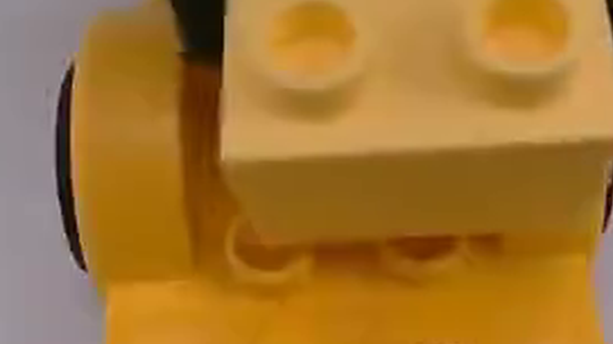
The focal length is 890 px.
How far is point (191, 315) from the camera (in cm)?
9.3
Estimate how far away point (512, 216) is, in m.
0.08
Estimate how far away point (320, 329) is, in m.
0.09
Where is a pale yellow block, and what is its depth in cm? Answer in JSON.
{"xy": [421, 114], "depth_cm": 7.1}
